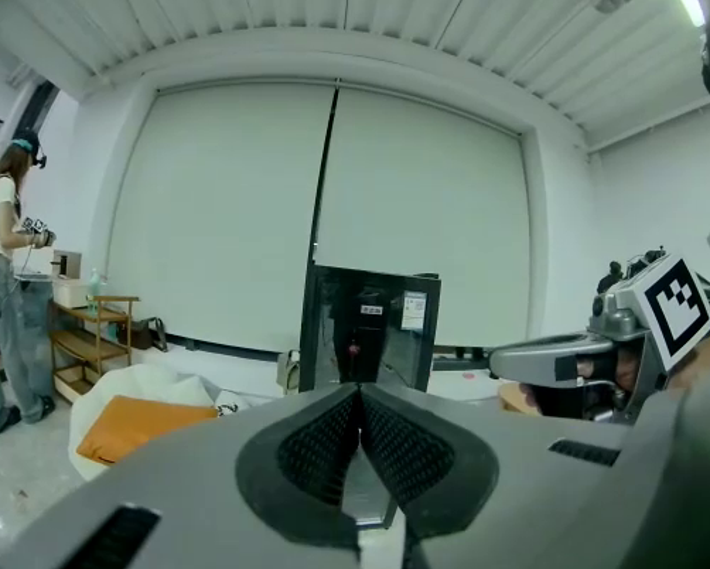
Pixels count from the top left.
distance from camera to the spot at pixel [532, 149] (cm): 141
Euclidean distance the fridge at pixel [367, 331] to the spot at pixel [170, 353] (cm): 148
farther object (the spot at pixel [333, 261] | the fridge at pixel [367, 331]): spot at pixel [333, 261]
spatial distance the spot at pixel [532, 149] to the spot at pixel [333, 261] (cm): 206
